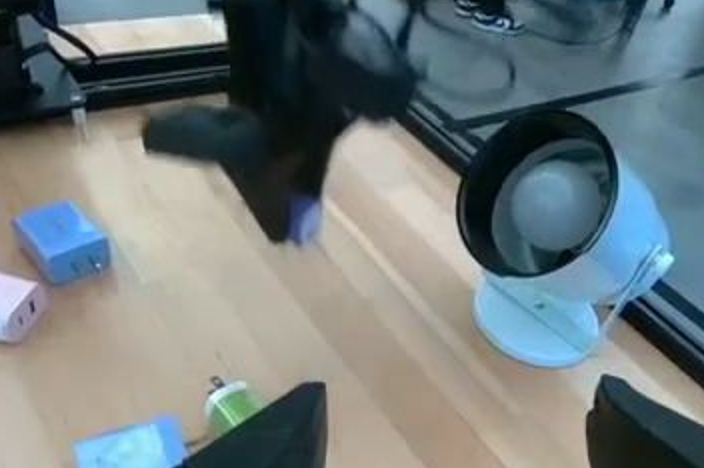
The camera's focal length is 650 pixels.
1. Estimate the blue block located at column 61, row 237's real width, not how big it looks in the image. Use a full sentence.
The width of the blue block located at column 61, row 237 is 2.0 inches.
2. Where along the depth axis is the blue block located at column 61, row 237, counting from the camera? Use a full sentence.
The blue block located at column 61, row 237 sits 18.2 inches from the camera.
